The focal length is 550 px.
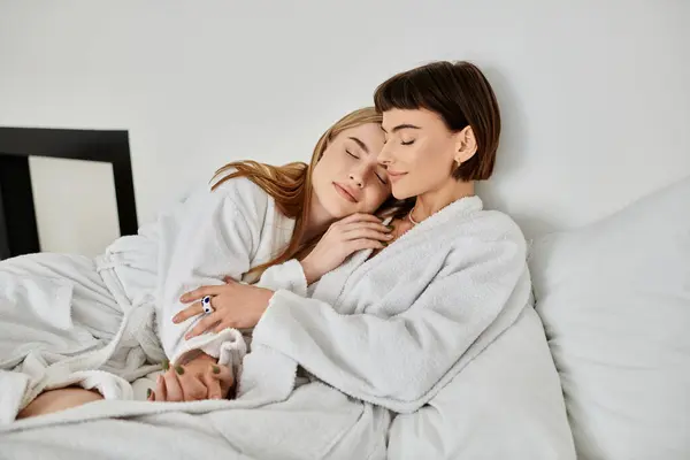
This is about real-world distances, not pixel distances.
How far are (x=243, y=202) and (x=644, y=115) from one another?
75 centimetres

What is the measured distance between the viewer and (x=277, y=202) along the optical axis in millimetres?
1157

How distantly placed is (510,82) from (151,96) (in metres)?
1.03

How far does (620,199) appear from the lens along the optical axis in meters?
0.96

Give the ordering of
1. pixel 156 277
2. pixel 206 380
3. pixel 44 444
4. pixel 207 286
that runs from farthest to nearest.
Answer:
pixel 156 277
pixel 207 286
pixel 206 380
pixel 44 444

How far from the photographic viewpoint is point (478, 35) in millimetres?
1035

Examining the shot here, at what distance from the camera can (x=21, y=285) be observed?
1158 millimetres

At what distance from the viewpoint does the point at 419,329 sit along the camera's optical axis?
0.86 metres

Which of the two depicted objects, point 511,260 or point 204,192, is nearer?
point 511,260

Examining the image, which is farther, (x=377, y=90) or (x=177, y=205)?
(x=177, y=205)

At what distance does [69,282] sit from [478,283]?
876 mm

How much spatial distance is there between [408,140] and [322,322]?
14.3 inches

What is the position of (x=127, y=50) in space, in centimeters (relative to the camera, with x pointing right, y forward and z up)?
(-64, 161, 53)

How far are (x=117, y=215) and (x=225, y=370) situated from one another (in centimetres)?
105

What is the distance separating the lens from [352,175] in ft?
3.59

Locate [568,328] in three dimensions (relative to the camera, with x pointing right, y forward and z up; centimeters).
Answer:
(35, 87, -16)

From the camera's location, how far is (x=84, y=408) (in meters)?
0.72

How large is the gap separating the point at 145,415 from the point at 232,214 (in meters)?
0.46

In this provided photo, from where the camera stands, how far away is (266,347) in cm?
89

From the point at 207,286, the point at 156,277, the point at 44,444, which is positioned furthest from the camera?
the point at 156,277

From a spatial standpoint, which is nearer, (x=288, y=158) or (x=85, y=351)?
(x=85, y=351)

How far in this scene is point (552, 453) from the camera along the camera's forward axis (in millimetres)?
750

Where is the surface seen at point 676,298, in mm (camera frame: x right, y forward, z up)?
(470, 778, -97)
